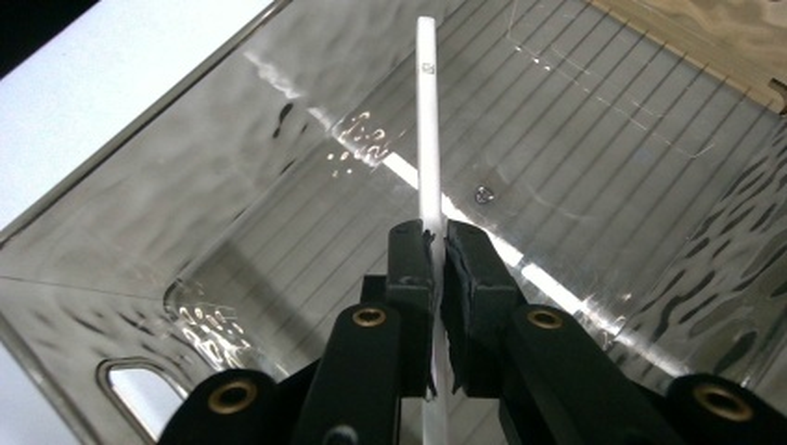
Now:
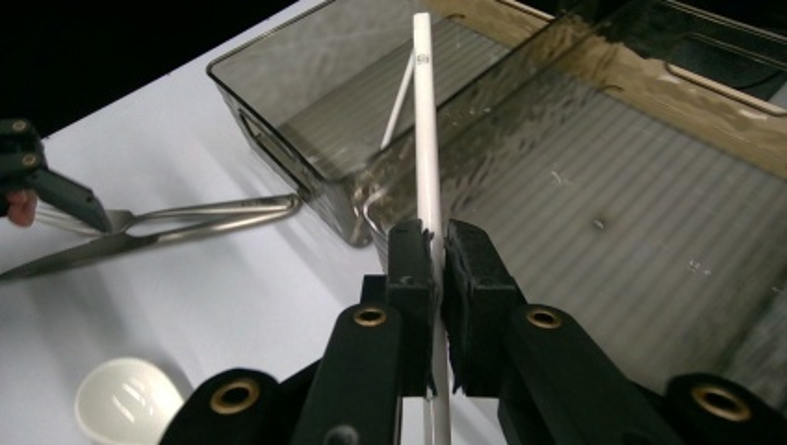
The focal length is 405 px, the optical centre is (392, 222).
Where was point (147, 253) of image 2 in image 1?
out of view
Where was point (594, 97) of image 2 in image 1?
out of view
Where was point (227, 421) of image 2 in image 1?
on the gripper
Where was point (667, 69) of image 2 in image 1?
out of view
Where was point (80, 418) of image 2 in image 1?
out of view
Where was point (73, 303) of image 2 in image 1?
out of view
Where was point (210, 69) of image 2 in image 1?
out of view
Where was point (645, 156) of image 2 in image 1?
out of view
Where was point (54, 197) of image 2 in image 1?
moved
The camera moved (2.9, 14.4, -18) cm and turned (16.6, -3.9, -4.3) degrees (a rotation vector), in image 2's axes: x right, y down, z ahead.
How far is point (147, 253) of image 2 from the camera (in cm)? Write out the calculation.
In image 1: out of view, so can't triangulate
Estimated depth ~ 30.0 cm
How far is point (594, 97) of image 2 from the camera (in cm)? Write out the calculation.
In image 1: out of view, so can't triangulate
Estimated depth ~ 33.0 cm
